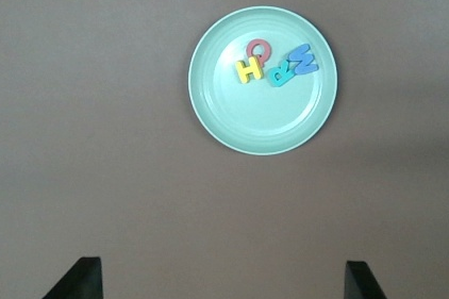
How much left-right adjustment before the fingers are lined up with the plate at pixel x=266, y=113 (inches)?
Right: 1.3 in
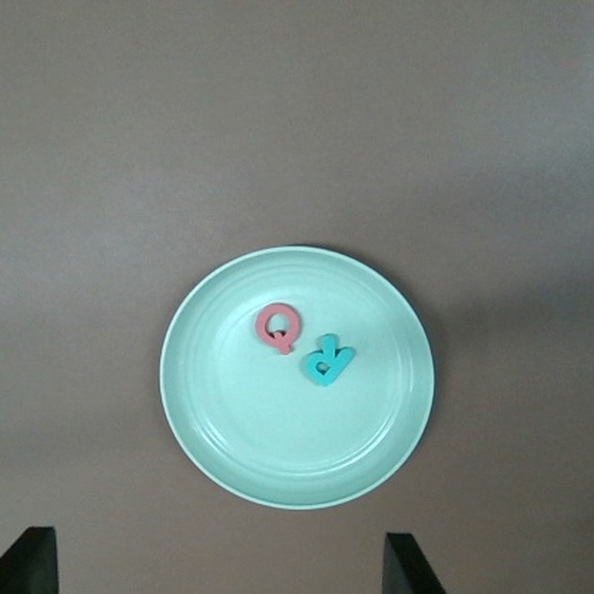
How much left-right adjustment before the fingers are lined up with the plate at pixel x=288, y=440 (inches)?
Right: 1.4 in
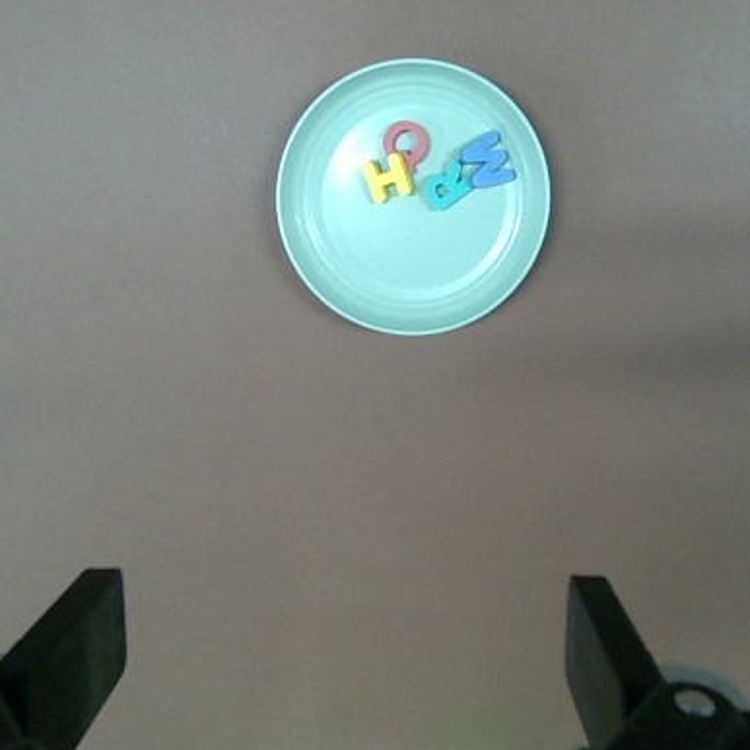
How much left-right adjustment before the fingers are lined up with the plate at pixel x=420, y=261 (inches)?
Right: 1.2 in
